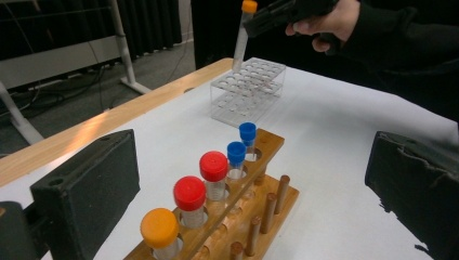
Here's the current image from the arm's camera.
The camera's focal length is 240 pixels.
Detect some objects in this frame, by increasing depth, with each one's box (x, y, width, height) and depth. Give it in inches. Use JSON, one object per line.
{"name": "red capped test tube", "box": [173, 176, 33, 53], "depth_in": 5.9}
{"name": "red capped test tube", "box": [199, 151, 29, 49], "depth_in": 6.6}
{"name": "blue capped test tube", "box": [227, 141, 19, 39], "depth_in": 7.8}
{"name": "blue capped test tube", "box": [239, 122, 18, 39], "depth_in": 8.7}
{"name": "wooden test tube rack", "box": [124, 129, 175, 131], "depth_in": 10.3}
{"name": "clear plastic tube rack", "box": [211, 57, 75, 70], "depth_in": 15.1}

